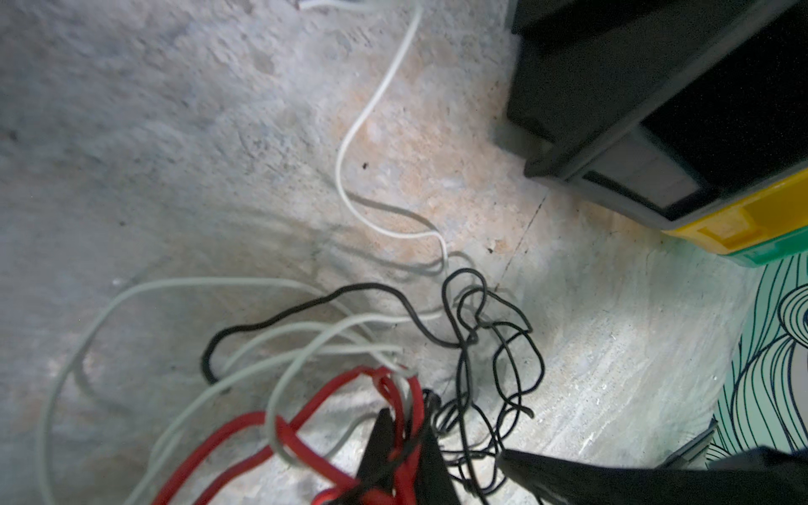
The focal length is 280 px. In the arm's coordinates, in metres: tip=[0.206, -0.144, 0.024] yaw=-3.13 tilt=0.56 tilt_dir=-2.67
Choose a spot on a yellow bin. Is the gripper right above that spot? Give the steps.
Yellow bin: at (725, 232)
Going straight down, the gripper lands at: (369, 387)
Error right in the image ≈ 0.220 m
Error up in the image ≈ 0.047 m
Image right, in the arm's axes = (cos(yaw), sin(yaw)) = (cos(-3.13), sin(-3.13)) = (-1.000, -0.012)
Image up, in the arm's axes = (-sin(yaw), cos(yaw)) = (0.012, -1.000)
Move = error right · image right + error up · image up = 0.220 · (-1.000, -0.012) + 0.047 · (0.012, -1.000) = (-0.219, -0.050) m
New position = tip + move = (0.206, -0.144) + (-0.219, -0.050) = (-0.013, -0.194) m
Distance to move = √((-0.219)² + (-0.050)²) = 0.225 m
Lined up (within 0.02 m)? 0.225 ≥ 0.02, so no
